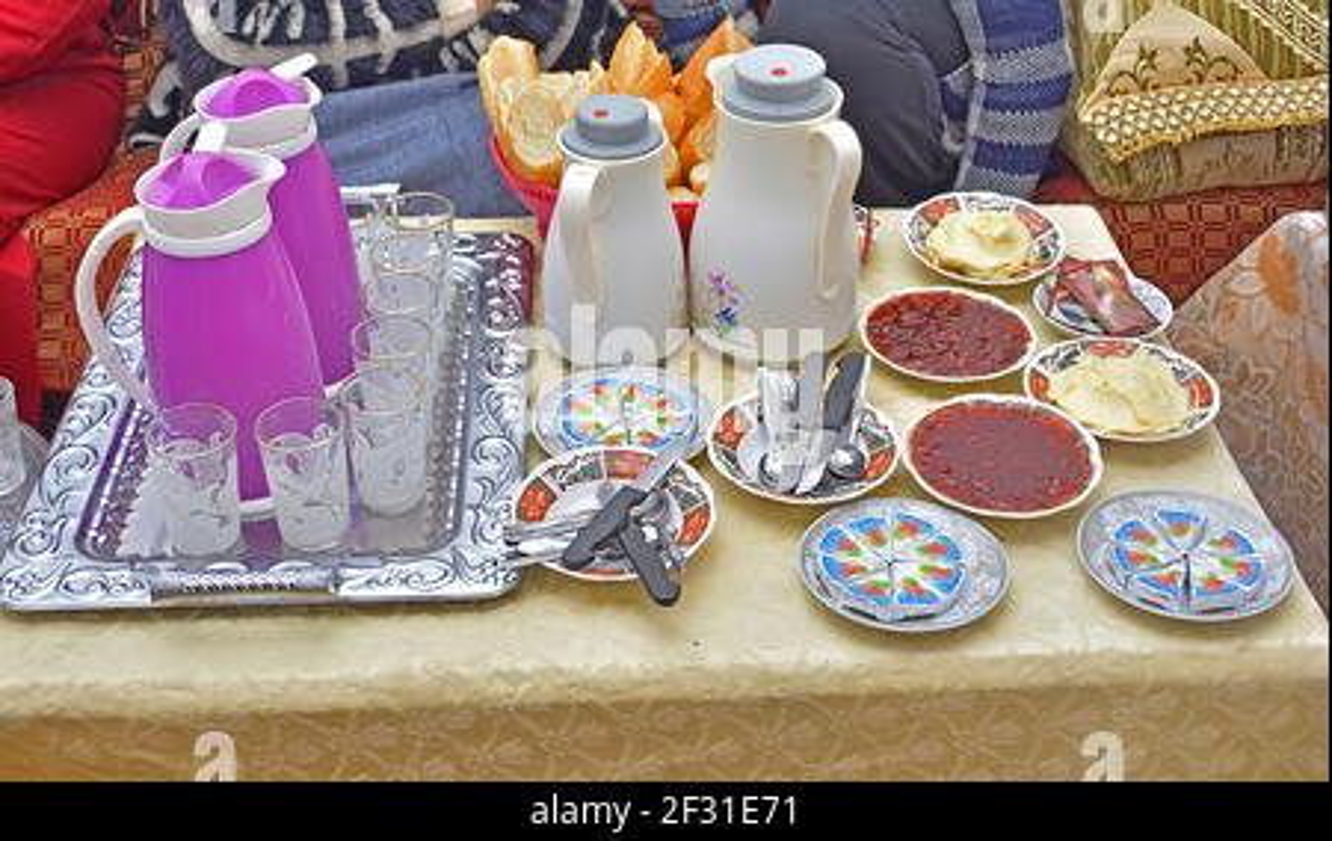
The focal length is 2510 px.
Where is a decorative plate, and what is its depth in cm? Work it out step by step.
Location: (904, 567)
Edge pixels: (800, 555), (1007, 578)
Size in the image = sqrt((1007 - 800)^2 + (578 - 555)^2) = 208 px
True size ≈ 16.5 cm
Distance = focal length * true size / size in the image = 2510 * 16.5 / 208 = 199.1 cm
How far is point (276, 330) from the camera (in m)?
1.977
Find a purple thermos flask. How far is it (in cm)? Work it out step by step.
Location: (208, 297)
Edge pixels: (182, 155), (250, 498)
Size in the image = sqrt((250 - 182)^2 + (498 - 155)^2) = 350 px
True size ≈ 27.3 cm
Distance = focal length * true size / size in the image = 2510 * 27.3 / 350 = 195.8 cm
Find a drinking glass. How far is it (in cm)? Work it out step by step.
Location: (306, 472)
Edge pixels: (294, 398), (321, 549)
Size in the image = sqrt((321 - 294)^2 + (549 - 398)^2) = 153 px
True size ≈ 12.1 cm
Distance = focal length * true size / size in the image = 2510 * 12.1 / 153 = 198.5 cm
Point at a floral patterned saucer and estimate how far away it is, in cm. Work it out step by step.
Location: (1185, 555)
Edge pixels: (1078, 534), (1292, 578)
Size in the image = sqrt((1292 - 1078)^2 + (578 - 534)^2) = 218 px
True size ≈ 17.2 cm
Distance = focal length * true size / size in the image = 2510 * 17.2 / 218 = 198.0 cm
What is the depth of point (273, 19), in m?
2.998
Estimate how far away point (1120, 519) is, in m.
2.023
